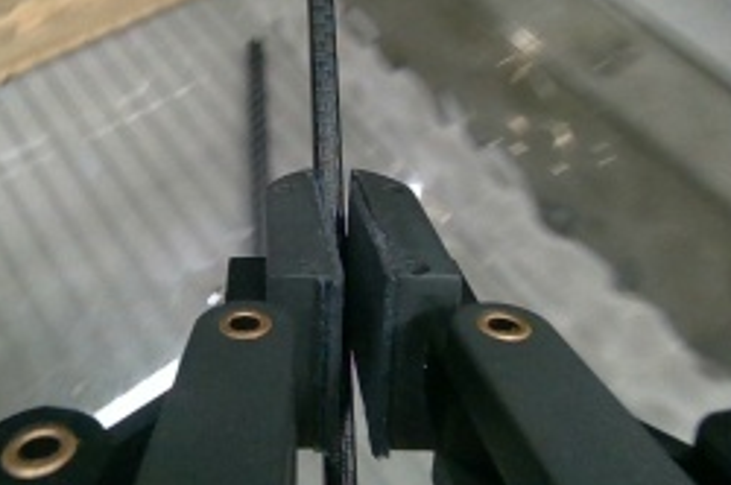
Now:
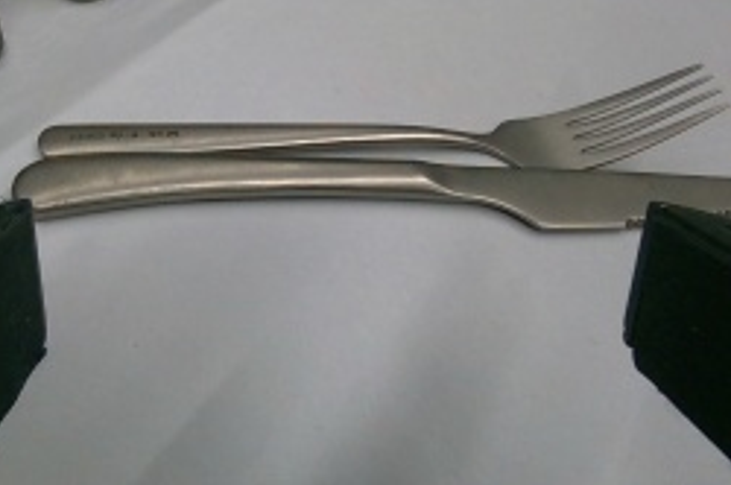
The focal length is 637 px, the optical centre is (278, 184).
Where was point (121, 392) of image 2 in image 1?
out of view
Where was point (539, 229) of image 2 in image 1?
out of view
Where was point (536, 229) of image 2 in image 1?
out of view
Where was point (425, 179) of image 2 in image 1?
out of view
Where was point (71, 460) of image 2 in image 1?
out of view
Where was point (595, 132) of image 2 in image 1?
out of view
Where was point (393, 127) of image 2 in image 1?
out of view
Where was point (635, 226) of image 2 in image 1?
out of view
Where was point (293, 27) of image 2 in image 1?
out of view
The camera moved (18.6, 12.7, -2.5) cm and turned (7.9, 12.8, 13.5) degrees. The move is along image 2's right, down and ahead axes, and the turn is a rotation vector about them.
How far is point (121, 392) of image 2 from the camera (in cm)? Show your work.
Same point in image 1: out of view, so can't triangulate
Estimated depth ≈ 13.4 cm
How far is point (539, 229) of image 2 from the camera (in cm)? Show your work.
Same point in image 1: out of view, so can't triangulate
Estimated depth ≈ 17.3 cm
